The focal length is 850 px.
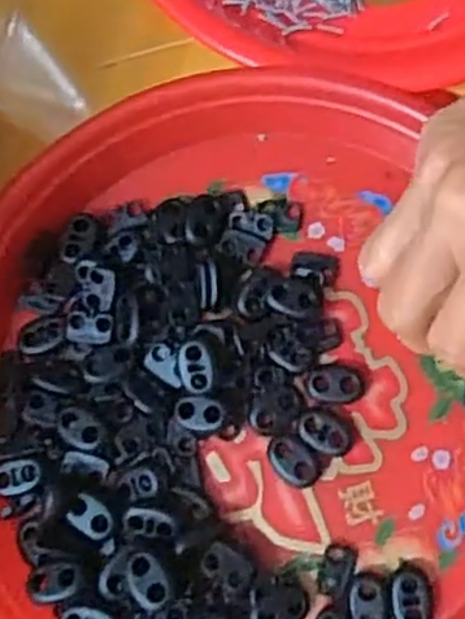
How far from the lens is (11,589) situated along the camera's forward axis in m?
0.310

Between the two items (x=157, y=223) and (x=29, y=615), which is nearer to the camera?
(x=29, y=615)

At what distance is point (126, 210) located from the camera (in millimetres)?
345

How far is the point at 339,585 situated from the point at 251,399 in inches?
2.88

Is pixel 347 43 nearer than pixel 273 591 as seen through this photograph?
No

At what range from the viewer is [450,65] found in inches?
12.96

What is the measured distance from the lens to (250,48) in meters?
0.340

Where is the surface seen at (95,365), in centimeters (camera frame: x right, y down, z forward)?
(-5.0, 2.0, 33.0)

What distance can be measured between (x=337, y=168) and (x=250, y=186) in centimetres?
3.6

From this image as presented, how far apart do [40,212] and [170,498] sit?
12.0 centimetres

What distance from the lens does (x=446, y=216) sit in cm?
24.7

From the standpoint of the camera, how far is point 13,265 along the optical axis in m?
0.341

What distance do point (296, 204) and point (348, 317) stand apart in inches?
1.99

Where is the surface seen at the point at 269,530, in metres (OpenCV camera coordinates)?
(0.014, 0.080, 0.320)

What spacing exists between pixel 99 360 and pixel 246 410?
0.191ft

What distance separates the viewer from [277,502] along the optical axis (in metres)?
0.322

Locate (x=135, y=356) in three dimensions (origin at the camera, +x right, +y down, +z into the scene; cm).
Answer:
(-3.5, 1.7, 32.7)

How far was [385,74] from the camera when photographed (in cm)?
33.1

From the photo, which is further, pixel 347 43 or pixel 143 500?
pixel 347 43

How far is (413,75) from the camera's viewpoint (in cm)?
32.9

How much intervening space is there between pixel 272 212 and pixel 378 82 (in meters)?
0.066
